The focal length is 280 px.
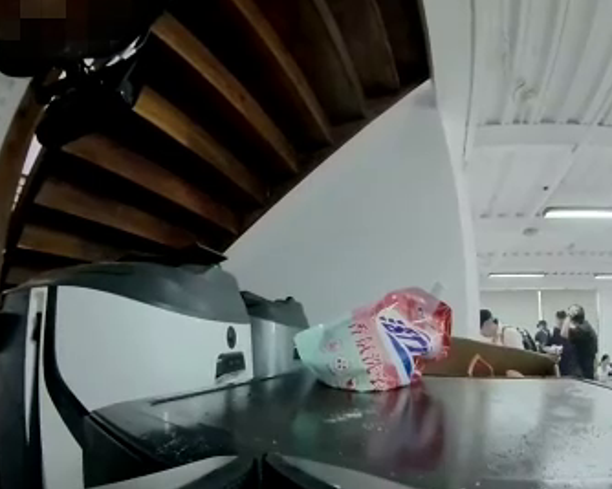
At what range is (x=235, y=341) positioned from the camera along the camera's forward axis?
2.291 feet

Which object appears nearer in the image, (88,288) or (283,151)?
(88,288)

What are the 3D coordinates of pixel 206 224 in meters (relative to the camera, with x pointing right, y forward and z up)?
(-0.692, 1.889, 0.158)

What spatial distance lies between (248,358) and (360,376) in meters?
0.473

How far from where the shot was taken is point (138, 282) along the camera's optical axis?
19.27 inches

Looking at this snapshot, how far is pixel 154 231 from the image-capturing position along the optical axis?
64.10 inches

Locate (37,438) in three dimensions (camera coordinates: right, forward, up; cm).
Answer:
(-55.1, 31.5, -37.5)

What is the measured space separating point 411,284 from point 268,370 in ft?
3.316

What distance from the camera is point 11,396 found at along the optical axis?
0.371 m

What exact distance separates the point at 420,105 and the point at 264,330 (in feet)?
6.162

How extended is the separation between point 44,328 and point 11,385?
0.220 metres

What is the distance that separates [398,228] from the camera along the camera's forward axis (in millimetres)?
1762

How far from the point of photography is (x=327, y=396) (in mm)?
337

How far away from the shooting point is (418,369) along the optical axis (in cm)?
47.7

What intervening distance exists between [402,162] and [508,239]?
410.4 centimetres

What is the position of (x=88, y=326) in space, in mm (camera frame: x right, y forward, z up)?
(-405, 405, -138)

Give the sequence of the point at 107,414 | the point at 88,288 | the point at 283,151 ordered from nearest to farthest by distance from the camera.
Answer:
the point at 107,414 < the point at 88,288 < the point at 283,151

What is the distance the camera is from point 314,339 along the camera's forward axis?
1.464ft

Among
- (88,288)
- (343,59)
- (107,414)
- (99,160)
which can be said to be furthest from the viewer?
(343,59)

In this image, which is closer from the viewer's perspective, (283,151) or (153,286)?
(153,286)

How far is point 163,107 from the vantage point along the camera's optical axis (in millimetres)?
1208

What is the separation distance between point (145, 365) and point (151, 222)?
1.424 m

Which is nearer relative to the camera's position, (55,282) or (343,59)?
(55,282)
